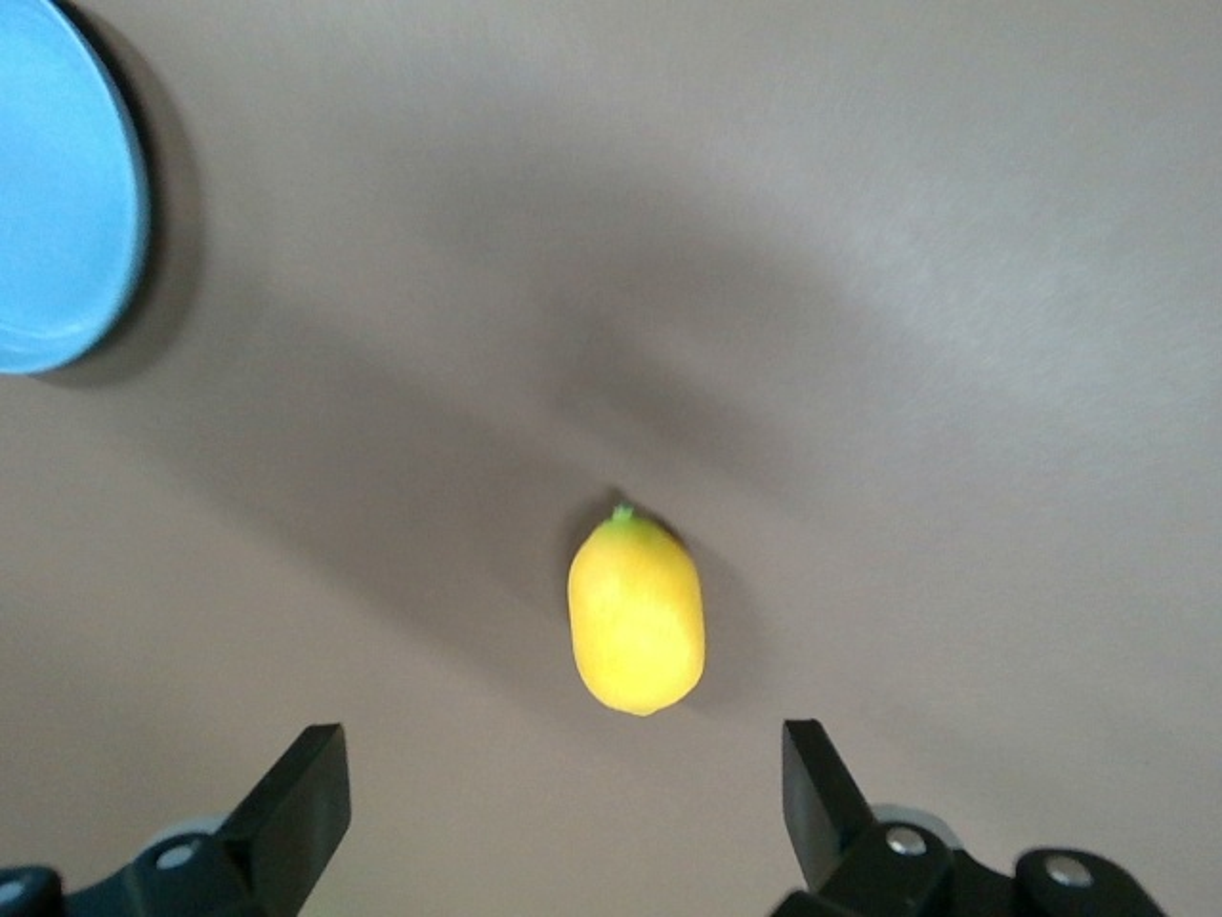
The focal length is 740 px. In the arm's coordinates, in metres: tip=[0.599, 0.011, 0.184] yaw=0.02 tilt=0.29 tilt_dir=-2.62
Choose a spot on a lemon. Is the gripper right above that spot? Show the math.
Lemon: at (634, 583)
Spot straight below the gripper: (690, 493)
Offset right in the image ~ -0.017 m
Offset up in the image ~ -0.027 m
Image right, in the arm's axes = (cos(yaw), sin(yaw)) = (cos(0.02), sin(0.02)) = (1.000, 0.020)
Image up, in the arm's axes = (-sin(yaw), cos(yaw)) = (-0.020, 1.000)
Move = offset right * image right + offset up * image up = -0.017 * (1.000, 0.020) + (-0.027) * (-0.020, 1.000) = (-0.016, -0.027) m
Target = tip + move = (0.599, 0.011) + (-0.016, -0.027) = (0.583, -0.016) m
Length of the move = sqrt((-0.016)**2 + (-0.027)**2) = 0.031 m
Lined up (within 0.02 m)? 0.031 >= 0.02, so no
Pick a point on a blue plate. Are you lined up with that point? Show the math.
Blue plate: at (73, 182)
Spot straight below the gripper: (690, 493)
Offset right in the image ~ -0.306 m
Offset up in the image ~ 0.145 m
Image right, in the arm's axes = (cos(yaw), sin(yaw)) = (cos(0.02), sin(0.02)) = (1.000, 0.020)
Image up, in the arm's axes = (-sin(yaw), cos(yaw)) = (-0.020, 1.000)
Move = offset right * image right + offset up * image up = -0.306 * (1.000, 0.020) + 0.145 * (-0.020, 1.000) = (-0.309, 0.139) m
Target = tip + move = (0.599, 0.011) + (-0.309, 0.139) = (0.290, 0.150) m
Length of the move = sqrt((-0.309)**2 + 0.139**2) = 0.339 m
Lined up (within 0.02 m)? 0.339 >= 0.02, so no
